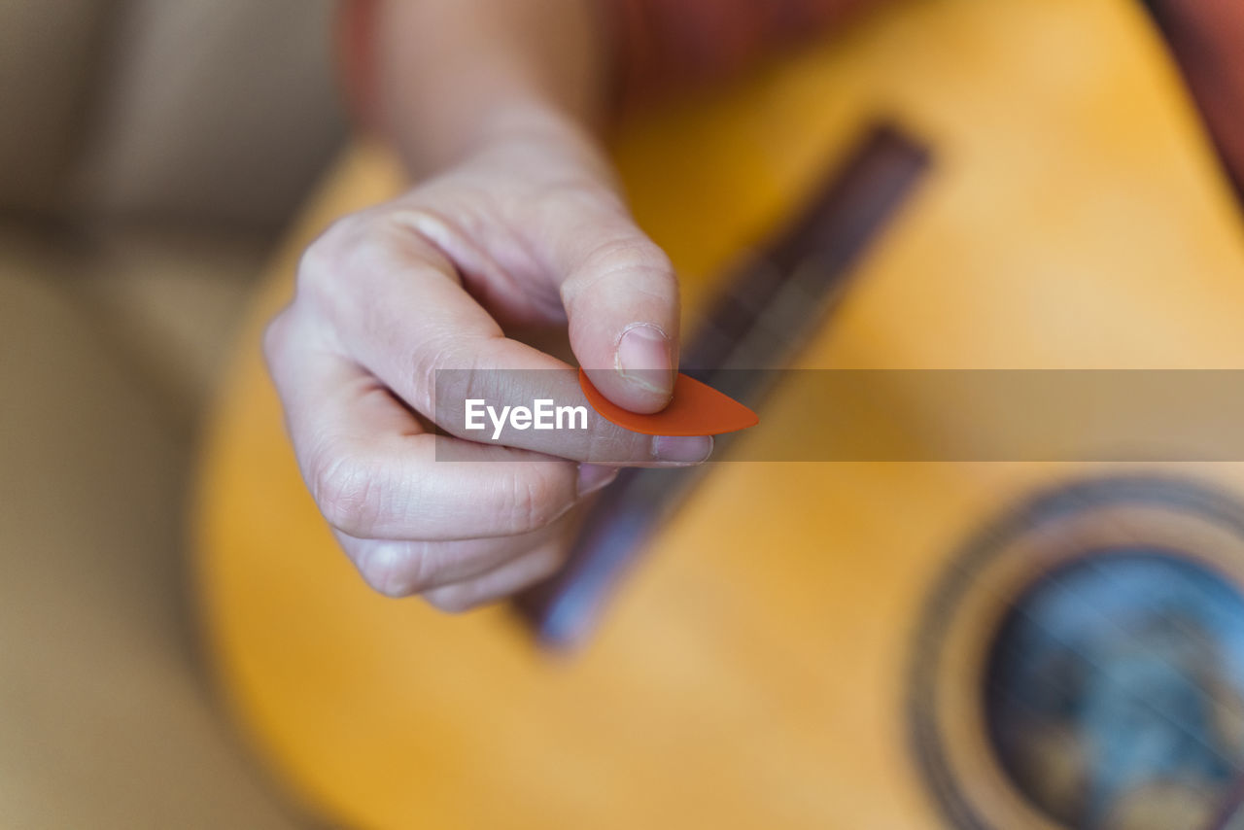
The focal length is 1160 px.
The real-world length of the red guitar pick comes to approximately 1.1 in.
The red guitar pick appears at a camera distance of 7.7 in.
